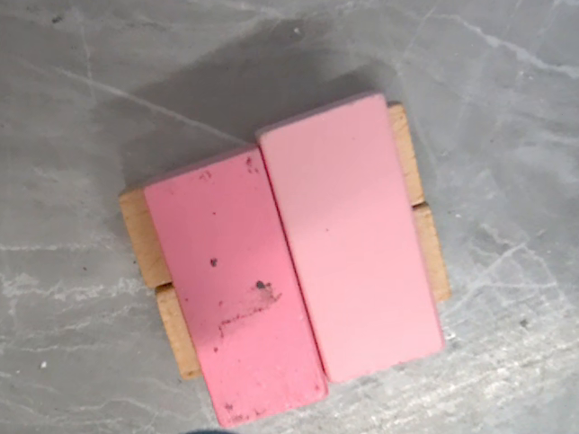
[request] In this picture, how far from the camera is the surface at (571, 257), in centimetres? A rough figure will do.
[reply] The surface at (571, 257) lies at roughly 18 centimetres from the camera.
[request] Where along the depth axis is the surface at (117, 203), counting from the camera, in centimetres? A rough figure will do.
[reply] The distance between the lens and the surface at (117, 203) is 17 centimetres.
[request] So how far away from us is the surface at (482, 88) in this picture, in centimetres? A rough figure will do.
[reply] The surface at (482, 88) lies at roughly 17 centimetres from the camera.
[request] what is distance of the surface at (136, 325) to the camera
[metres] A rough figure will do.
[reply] The estimated depth of the surface at (136, 325) from the camera is 0.17 metres.
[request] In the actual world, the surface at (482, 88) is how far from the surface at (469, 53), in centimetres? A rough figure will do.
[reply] distance from the surface at (482, 88) to the surface at (469, 53) is roughly 1 centimetre
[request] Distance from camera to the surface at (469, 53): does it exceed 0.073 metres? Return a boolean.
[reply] True
